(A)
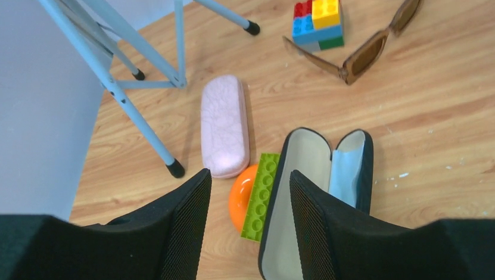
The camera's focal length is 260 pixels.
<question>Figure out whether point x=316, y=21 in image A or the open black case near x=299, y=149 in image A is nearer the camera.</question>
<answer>It looks like the open black case near x=299, y=149 in image A is nearer.</answer>
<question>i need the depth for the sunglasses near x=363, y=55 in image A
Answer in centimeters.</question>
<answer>29.6 centimetres.</answer>
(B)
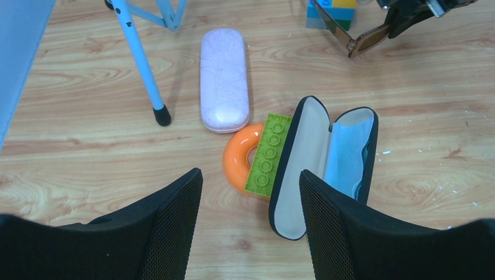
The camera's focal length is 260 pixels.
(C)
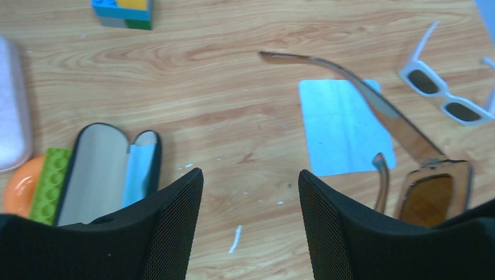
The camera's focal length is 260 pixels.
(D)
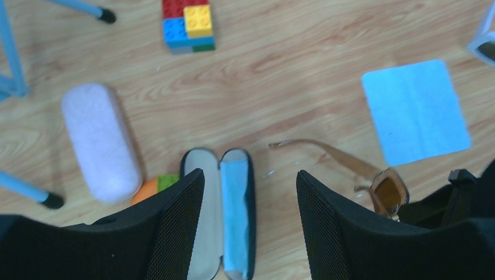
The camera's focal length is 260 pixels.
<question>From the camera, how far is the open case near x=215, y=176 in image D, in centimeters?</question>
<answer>Roughly 34.0 centimetres.</answer>
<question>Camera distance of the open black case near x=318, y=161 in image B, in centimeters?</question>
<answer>Somewhere near 28.5 centimetres.</answer>
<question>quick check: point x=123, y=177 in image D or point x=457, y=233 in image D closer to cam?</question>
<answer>Looks like point x=457, y=233 in image D.</answer>
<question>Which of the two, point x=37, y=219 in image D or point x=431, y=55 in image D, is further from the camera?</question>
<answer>Probably point x=431, y=55 in image D.</answer>
